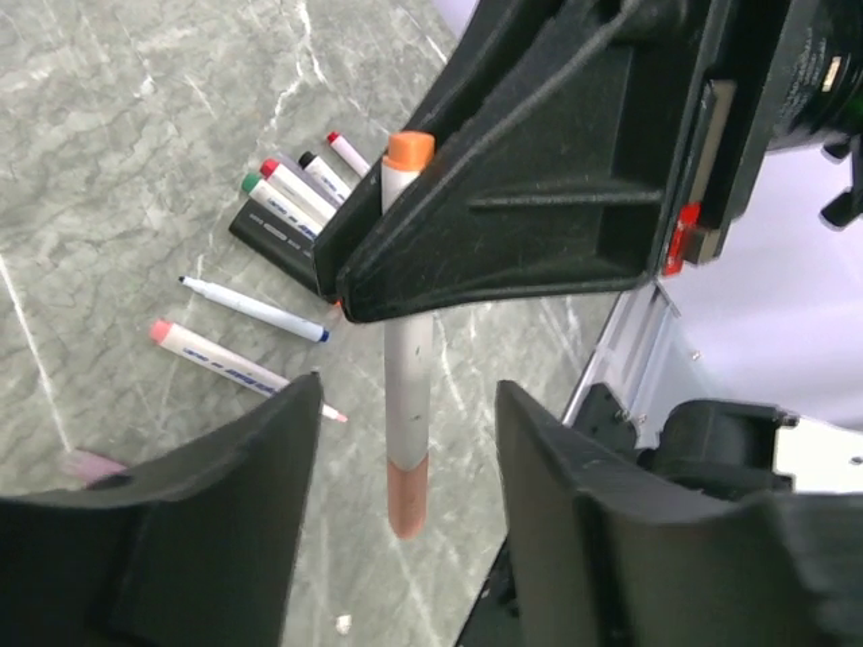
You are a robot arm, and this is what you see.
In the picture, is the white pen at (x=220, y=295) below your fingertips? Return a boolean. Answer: false
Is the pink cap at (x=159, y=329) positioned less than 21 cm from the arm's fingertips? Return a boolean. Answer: true
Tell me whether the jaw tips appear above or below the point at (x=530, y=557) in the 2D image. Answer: above
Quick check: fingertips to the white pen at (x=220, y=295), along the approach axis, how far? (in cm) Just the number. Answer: 10.5
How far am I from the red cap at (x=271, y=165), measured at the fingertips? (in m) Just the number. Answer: 0.208
